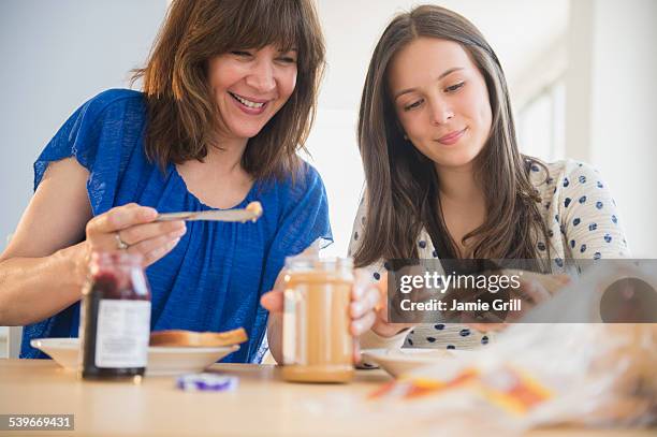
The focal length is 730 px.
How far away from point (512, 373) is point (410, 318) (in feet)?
3.18

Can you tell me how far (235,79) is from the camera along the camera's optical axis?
149 cm

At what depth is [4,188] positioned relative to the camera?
3.01 m

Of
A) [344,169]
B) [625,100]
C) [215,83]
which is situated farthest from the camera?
[344,169]

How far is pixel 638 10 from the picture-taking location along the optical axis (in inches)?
152

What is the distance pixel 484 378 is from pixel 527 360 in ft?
0.15

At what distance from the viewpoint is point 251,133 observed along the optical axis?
157 centimetres

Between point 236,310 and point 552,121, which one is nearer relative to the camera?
point 236,310

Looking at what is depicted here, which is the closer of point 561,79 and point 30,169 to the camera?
point 30,169

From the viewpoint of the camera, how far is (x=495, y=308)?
5.05ft

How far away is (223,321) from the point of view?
5.17 ft

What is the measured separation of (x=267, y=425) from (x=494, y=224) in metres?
1.12

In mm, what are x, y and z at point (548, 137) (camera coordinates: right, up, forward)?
(2366, 868, 7844)

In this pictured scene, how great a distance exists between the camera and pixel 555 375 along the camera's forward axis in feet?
1.94

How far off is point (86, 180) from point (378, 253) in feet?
2.13

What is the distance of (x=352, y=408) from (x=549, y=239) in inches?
39.8

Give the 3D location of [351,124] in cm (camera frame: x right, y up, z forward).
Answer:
(30, 123, 948)

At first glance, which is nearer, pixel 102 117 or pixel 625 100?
pixel 102 117

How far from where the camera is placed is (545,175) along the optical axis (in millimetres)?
1638

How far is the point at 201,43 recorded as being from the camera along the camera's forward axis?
150 cm

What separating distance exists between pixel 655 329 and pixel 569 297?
0.14 m

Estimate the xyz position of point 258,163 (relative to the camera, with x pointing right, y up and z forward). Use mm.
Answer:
(-161, 126, 1670)

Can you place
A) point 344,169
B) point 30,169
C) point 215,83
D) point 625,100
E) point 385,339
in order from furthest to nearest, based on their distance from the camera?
point 344,169, point 625,100, point 30,169, point 215,83, point 385,339
